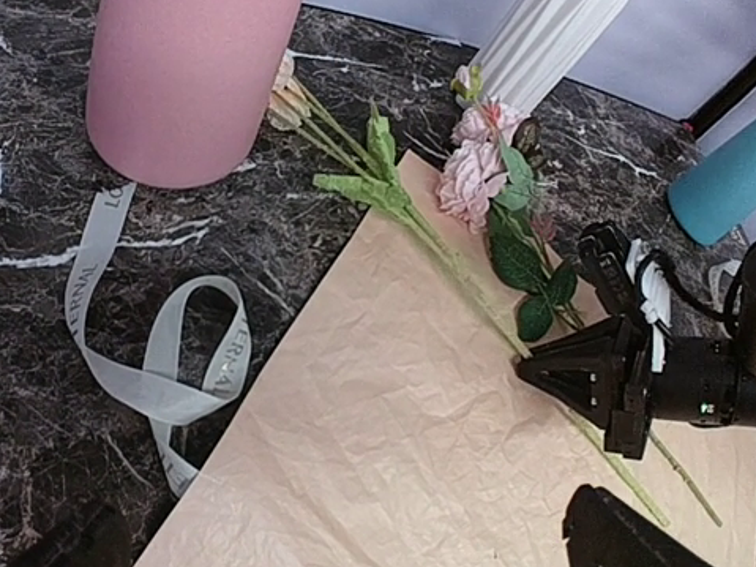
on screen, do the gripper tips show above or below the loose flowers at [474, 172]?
In the shot, the gripper tips are below the loose flowers at [474, 172].
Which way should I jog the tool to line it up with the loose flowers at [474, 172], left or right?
It's right for the loose flowers at [474, 172].
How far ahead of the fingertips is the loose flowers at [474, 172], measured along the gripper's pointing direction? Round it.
Close to 33 centimetres.
